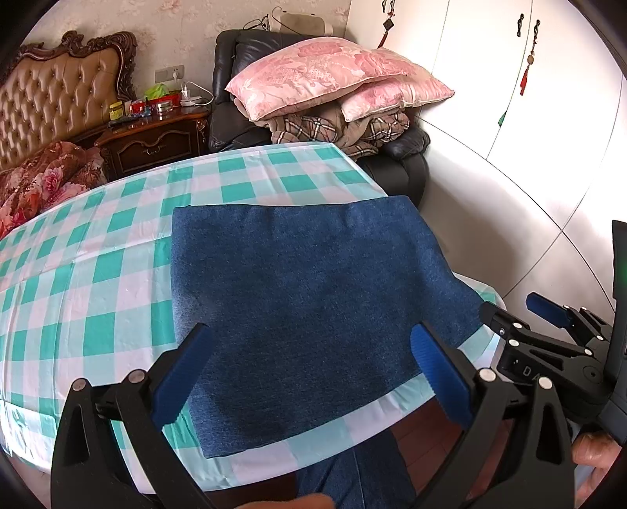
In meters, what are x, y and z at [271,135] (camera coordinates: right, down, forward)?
(-0.131, -0.395, 0.701)

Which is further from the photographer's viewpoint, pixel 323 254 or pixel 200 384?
pixel 323 254

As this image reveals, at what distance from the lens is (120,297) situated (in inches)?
9.39

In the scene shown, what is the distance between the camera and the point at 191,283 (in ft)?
0.76

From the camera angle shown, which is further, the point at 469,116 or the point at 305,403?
the point at 469,116

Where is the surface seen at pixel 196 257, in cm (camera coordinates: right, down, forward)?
(-13.1, -0.1, 25.2)

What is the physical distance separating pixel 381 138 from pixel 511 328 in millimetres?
927

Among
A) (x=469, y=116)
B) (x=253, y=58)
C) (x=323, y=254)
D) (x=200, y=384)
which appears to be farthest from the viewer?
(x=253, y=58)

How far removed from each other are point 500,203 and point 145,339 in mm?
1065

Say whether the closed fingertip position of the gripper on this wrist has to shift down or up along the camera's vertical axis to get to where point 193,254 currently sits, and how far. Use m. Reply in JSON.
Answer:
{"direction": "up", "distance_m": 0.040}

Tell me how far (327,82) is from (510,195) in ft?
2.47

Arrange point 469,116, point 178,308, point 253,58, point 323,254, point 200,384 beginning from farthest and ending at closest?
1. point 253,58
2. point 469,116
3. point 323,254
4. point 178,308
5. point 200,384

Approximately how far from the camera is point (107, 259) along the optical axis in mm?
271

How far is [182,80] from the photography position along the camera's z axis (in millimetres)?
959

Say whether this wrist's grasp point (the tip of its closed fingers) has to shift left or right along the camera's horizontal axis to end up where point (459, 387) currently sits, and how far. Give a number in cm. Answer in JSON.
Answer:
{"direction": "right", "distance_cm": 5.0}

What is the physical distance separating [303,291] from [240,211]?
13.5cm

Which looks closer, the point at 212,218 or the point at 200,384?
the point at 200,384

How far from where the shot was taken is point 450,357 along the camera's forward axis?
0.08m

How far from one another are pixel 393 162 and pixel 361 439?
0.96 metres

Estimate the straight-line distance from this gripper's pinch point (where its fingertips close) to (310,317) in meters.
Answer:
0.10

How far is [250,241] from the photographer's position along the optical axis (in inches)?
11.06

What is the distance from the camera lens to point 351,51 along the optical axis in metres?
0.59

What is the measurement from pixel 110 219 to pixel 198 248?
10.09 inches

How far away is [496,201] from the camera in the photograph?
0.71m

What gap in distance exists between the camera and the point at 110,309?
0.22 meters

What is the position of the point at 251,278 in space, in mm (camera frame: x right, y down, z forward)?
(-65, 21, 250)

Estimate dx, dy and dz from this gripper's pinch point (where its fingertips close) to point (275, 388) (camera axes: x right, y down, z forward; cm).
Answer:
(-3.0, 7.2, 4.6)
